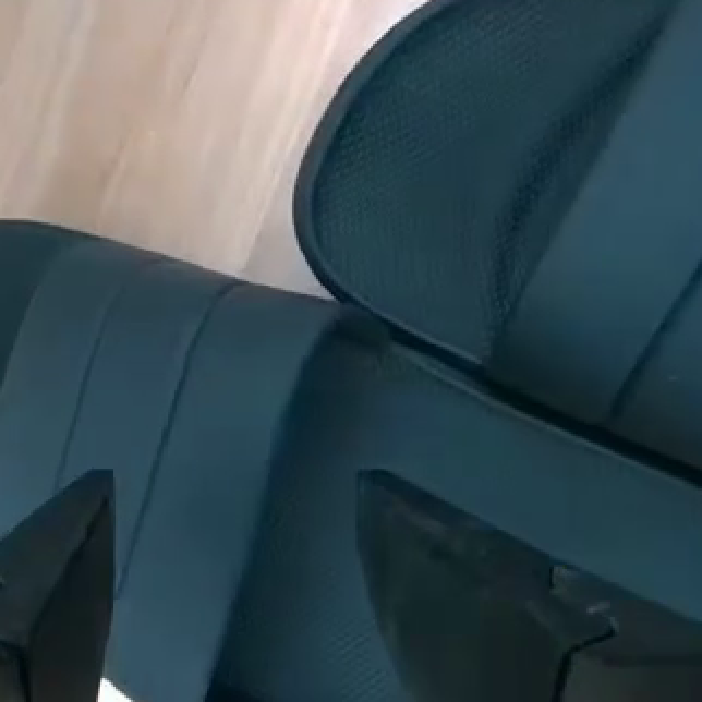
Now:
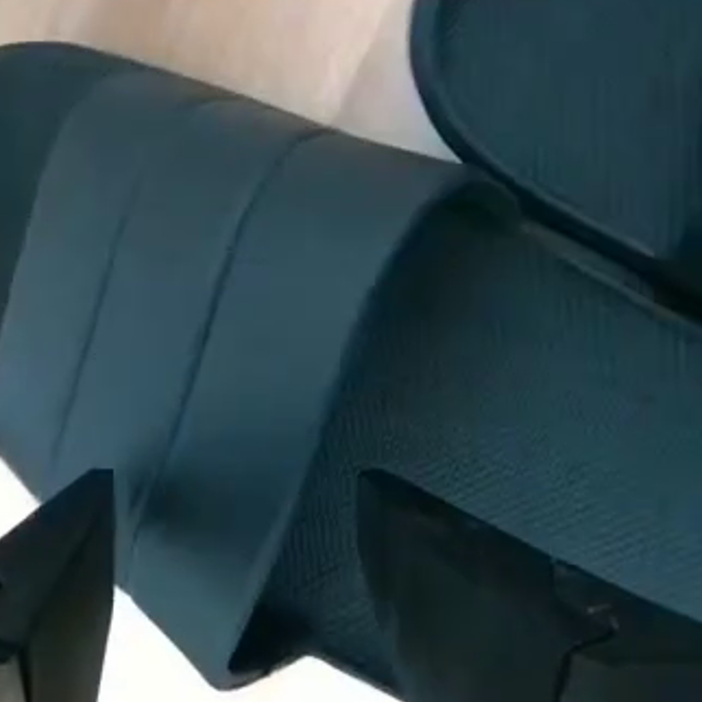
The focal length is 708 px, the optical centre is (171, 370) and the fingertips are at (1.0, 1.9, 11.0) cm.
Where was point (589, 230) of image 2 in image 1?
[433, 346]
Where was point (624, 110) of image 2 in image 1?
[443, 259]
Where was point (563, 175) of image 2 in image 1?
[410, 307]
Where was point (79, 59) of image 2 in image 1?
[45, 232]
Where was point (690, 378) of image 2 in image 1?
[524, 452]
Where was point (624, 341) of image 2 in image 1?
[472, 426]
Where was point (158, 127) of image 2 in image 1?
[113, 283]
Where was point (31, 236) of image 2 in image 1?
[9, 379]
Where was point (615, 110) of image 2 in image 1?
[437, 260]
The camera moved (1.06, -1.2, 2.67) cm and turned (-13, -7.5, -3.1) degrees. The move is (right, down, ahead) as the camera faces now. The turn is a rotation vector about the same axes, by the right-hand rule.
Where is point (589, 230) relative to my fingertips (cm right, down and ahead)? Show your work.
In image 1: (433, 346)
Lens distortion: small
Corrected for the turn = (433, 346) rotated by (13, 7.5, 3.1) degrees = (561, 193)
Parallax in y = 193 − 230 = -37 px
Pixels from centre = 193 − 370 = -177 px
Depth = (focal length × move down − pixels from centre × move ahead) / parallax = (708 × (-1.2) − (-177) × 2.67) / (-37) = (-849.6 − (-472.59)) / (-37) = -377.01 / (-37) = 10.2 cm
Right of the camera = (x − centre x) × depth / focal length = (589 − 171) × 10.2 / 708 = 6.0 cm
Down from the camera = (y − centre y) × depth / focal length = (230 − 370) × 10.2 / 708 = -2.0 cm
Offset = (right, down, depth) − fingertips = (6.0, -2.0, 10.2) − (1.0, 1.9, 11.0) = (5.0, -3.9, -0.8) cm
Would the fingertips close on that exact spot? no
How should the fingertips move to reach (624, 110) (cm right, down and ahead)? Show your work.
In image 1: (443, 259)
Lens distortion: small, but the point shifts too little to triangulate reliably
Depth by eye ≈ 10.0 cm
Right of the camera = (x − centre x) × depth / focal length = (624 − 171) × 10.0 / 708 = 6.4 cm
Down from the camera = (y − centre y) × depth / focal length = (110 − 370) × 10.0 / 708 = -3.7 cm
Offset = (right, down, depth) − fingertips = (6.4, -3.7, 10.0) − (1.0, 1.9, 11.0) = (5.4, -5.6, -1.0) cm
Would the fingertips close on that exact spot? no
